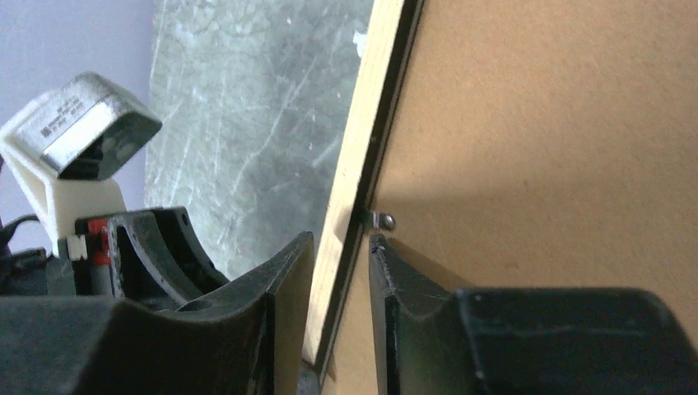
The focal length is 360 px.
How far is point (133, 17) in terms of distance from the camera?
38.0 cm

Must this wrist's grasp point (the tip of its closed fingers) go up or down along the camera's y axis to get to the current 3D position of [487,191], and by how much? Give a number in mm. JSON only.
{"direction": "up", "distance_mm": 20}

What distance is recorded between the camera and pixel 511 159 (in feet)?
0.378

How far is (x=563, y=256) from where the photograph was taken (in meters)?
0.108

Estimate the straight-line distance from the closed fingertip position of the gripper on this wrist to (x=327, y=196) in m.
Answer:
0.049

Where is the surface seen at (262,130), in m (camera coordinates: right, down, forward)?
(-0.061, -0.043, 0.236)

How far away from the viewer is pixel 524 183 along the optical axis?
0.113 metres

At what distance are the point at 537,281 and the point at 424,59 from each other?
0.086 meters

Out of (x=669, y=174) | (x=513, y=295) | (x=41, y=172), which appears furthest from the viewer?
(x=41, y=172)

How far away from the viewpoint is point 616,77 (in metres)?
0.094

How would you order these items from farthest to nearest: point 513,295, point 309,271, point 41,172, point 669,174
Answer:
point 41,172
point 309,271
point 669,174
point 513,295

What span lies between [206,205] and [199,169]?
34 mm

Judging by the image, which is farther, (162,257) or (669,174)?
(162,257)

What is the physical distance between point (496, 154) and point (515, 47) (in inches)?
1.31

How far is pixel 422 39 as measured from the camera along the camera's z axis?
0.131 metres

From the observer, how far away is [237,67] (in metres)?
0.254

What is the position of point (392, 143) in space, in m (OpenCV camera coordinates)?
(0.015, -0.021, 0.147)

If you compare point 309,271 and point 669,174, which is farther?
point 309,271

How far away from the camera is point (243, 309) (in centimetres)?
6.7

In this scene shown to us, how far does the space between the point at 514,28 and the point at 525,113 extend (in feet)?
0.087

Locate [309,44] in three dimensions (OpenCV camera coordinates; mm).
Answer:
(-25, -83, 194)

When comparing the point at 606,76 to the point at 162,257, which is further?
the point at 162,257

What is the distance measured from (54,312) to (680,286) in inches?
4.99

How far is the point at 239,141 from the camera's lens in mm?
260

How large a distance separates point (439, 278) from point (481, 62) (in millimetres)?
80

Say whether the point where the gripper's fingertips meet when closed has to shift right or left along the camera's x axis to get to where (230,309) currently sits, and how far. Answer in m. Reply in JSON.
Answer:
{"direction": "left", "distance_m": 0.019}

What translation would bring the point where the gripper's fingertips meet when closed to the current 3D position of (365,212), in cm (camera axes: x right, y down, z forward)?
(1.0, -1.1, 1.2)
